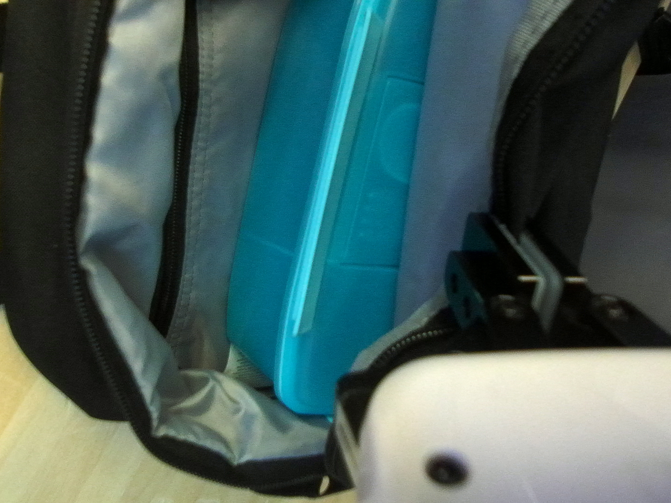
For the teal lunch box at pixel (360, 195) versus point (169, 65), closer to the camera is point (169, 65).
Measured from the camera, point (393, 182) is 9.1 in away.
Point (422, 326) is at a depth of 6.0 in.
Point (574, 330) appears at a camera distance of 4.9 in.
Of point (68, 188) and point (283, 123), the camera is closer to point (68, 188).
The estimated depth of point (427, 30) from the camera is 8.6 in.
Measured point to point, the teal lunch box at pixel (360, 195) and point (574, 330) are 4.6 in apart.
